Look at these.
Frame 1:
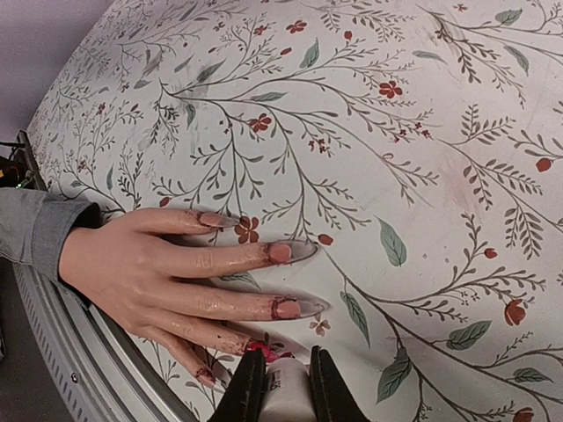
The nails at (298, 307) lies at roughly 14.2 centimetres from the camera.
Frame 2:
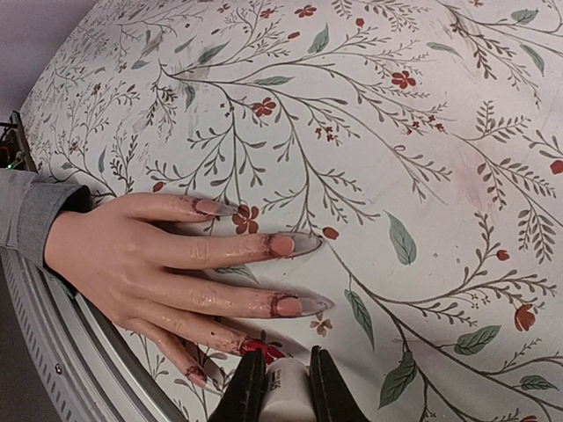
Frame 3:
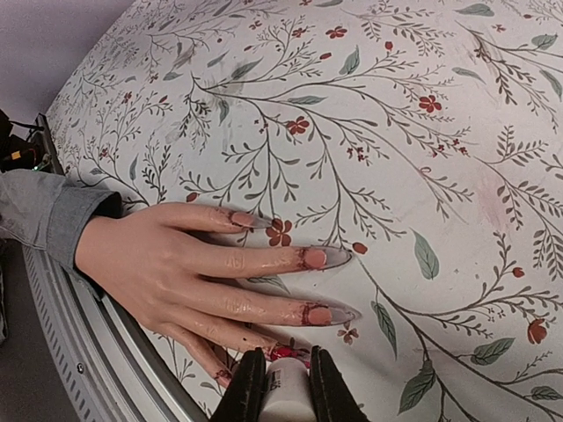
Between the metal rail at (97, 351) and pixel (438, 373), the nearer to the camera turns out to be pixel (438, 373).
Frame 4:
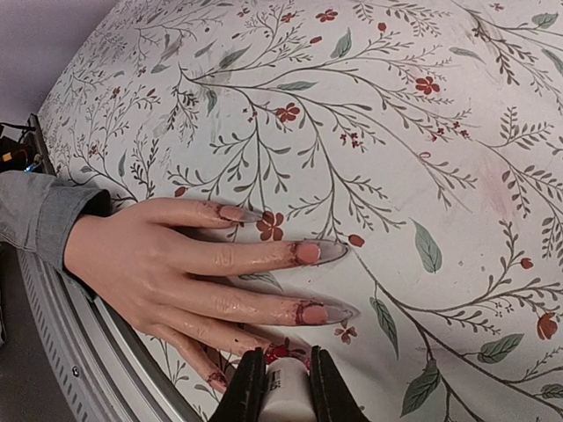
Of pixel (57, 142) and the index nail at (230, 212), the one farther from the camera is pixel (57, 142).
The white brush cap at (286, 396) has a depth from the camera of 6.6 centimetres.
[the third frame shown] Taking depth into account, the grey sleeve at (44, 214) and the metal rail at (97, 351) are 13.3 centimetres apart.
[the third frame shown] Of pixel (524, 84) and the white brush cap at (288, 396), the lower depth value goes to the white brush cap at (288, 396).
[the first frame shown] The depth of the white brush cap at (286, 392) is 6.7 centimetres.
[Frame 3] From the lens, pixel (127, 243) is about 17.9 centimetres away.
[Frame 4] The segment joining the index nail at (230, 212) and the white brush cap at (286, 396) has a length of 11.2 centimetres.
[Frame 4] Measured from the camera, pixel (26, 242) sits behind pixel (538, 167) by 9.3 centimetres.
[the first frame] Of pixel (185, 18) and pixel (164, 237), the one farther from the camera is pixel (185, 18).
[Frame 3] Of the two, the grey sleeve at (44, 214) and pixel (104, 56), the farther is pixel (104, 56).
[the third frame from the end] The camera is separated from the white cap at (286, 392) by 6.8 centimetres.
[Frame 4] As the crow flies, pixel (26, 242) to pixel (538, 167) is 38.3 centimetres.
